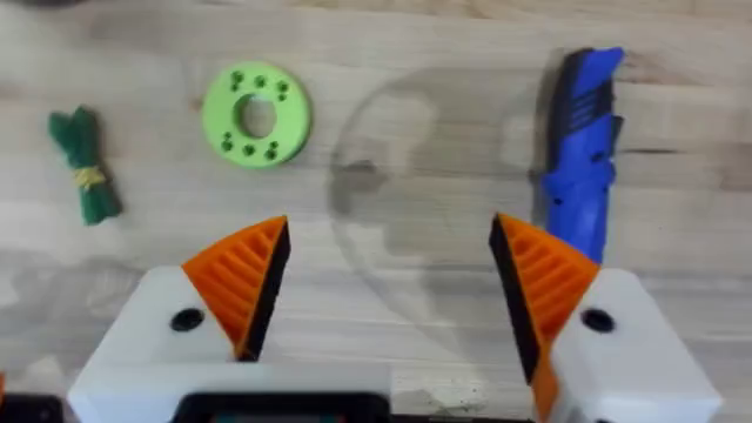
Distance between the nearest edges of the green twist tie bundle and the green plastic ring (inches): 3.9 in
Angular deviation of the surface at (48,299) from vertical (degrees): 90°
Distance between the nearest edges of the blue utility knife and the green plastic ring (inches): 7.9 in
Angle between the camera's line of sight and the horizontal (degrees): 79°
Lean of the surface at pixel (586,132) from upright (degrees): 84°
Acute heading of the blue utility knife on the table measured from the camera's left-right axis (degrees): 90°
